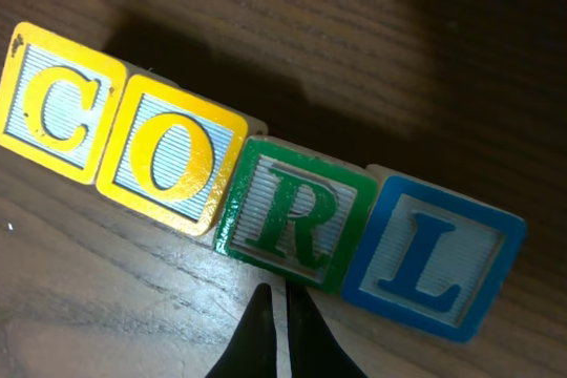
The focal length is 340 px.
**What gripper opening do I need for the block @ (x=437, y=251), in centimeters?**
3.0 centimeters

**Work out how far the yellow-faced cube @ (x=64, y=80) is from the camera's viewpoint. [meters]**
0.079 meters

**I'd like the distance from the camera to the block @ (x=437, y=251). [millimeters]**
72 millimeters

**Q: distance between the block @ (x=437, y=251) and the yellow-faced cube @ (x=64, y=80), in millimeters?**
92 millimeters

